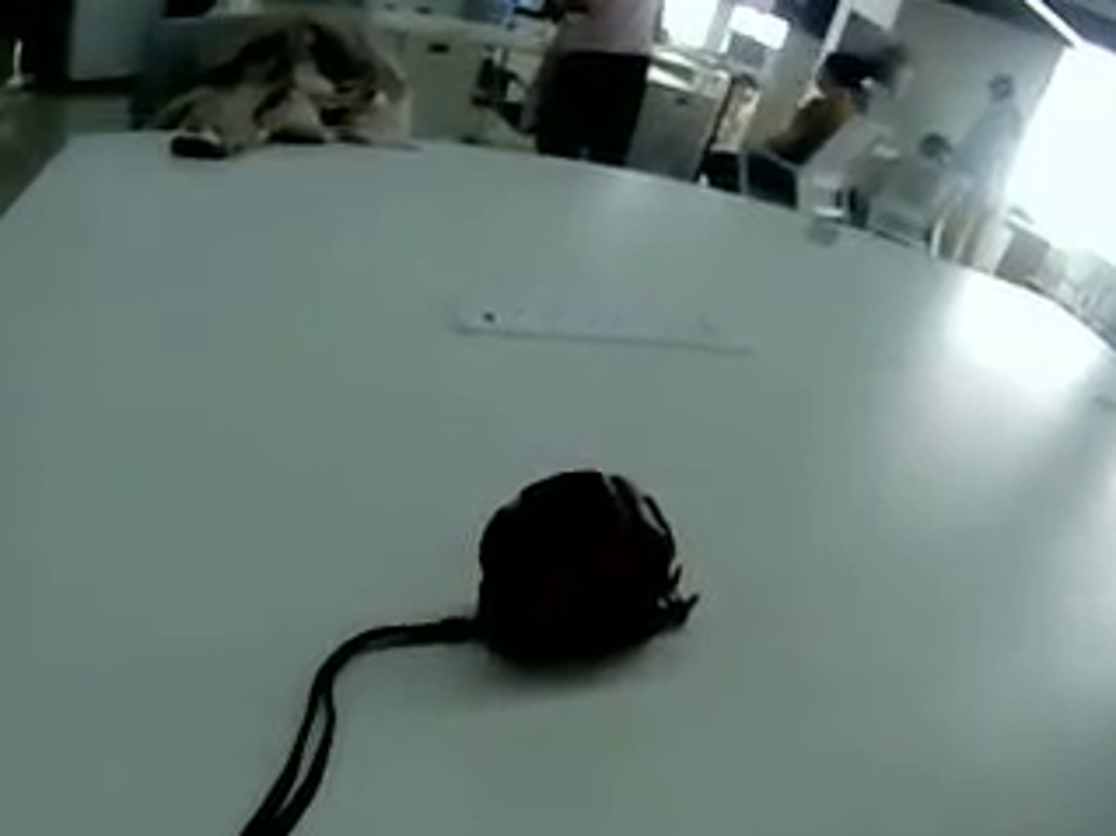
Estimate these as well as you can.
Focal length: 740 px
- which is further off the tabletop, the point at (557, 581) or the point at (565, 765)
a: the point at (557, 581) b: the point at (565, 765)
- a
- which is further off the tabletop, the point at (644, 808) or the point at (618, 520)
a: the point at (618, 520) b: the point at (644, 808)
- a
